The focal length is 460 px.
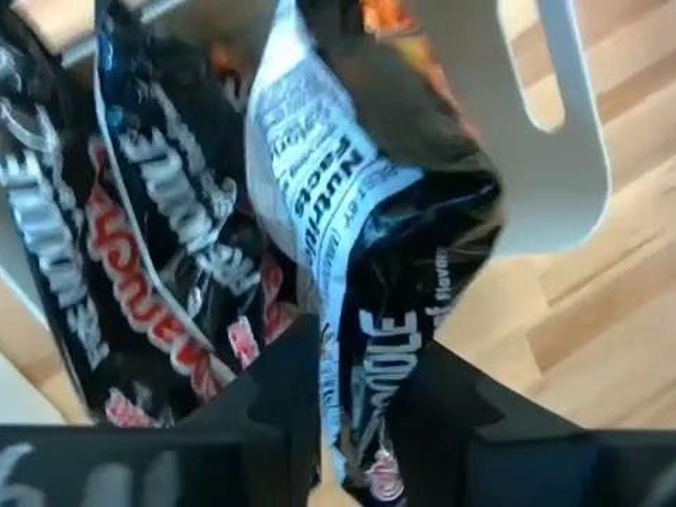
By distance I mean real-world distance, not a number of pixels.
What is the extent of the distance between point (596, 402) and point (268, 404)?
34.6cm

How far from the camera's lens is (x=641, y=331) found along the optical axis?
0.327m

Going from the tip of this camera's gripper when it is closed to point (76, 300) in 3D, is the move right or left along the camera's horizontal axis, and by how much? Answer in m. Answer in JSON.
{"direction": "left", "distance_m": 0.067}

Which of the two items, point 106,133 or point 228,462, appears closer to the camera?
point 228,462

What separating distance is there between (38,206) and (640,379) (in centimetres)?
39.1

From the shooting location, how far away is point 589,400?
33.2 centimetres

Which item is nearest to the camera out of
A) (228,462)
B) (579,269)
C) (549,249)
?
(228,462)

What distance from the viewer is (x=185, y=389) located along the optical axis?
0.393ft

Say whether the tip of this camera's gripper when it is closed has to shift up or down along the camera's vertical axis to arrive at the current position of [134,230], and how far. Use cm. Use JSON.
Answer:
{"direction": "up", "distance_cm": 2.6}

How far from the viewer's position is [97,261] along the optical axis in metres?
0.107

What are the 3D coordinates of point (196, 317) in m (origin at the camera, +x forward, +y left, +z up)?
(0.119, 0.038, -0.017)

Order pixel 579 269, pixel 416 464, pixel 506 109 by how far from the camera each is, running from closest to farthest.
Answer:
pixel 416 464 → pixel 506 109 → pixel 579 269

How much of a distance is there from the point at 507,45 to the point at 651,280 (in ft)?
0.659

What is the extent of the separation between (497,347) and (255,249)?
8.56 inches

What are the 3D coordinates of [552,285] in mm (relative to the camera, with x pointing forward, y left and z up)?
(290, -133, -20)

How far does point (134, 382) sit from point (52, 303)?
29mm

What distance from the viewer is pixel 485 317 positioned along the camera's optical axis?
0.280 metres

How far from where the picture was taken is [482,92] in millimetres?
219

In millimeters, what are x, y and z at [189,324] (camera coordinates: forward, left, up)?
(119, 40, -19)

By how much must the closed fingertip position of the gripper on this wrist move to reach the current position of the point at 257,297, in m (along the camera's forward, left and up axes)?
(0.012, 0.026, 0.008)

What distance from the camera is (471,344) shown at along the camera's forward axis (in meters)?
0.283

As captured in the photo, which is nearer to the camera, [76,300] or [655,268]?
[76,300]

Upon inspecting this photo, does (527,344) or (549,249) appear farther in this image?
(527,344)

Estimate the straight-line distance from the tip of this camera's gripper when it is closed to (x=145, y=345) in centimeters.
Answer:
5.5

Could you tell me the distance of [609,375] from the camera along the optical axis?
1.084ft

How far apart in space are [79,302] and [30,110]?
0.044 metres

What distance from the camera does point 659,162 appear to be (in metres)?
0.287
